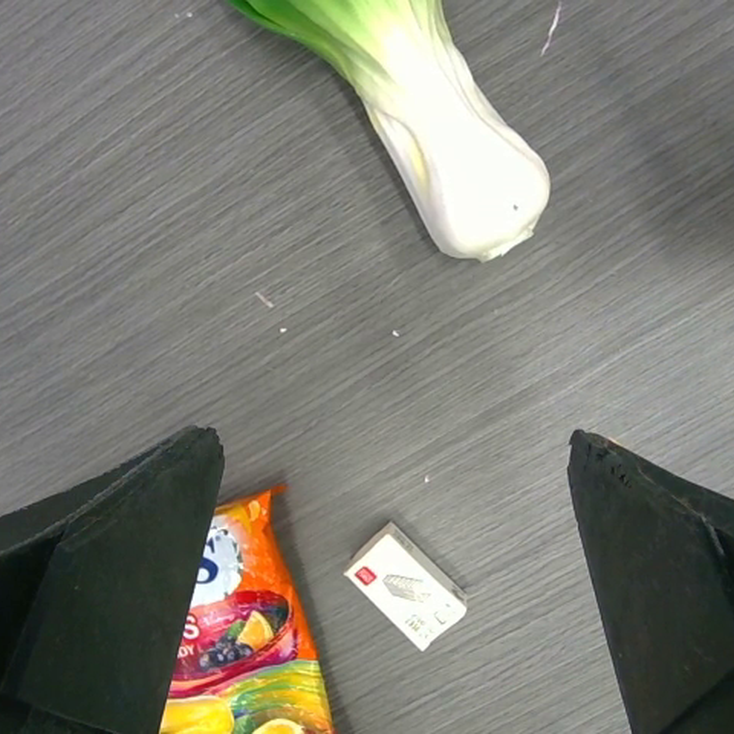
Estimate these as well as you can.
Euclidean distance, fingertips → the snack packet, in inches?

About 7.7 in straight-line.

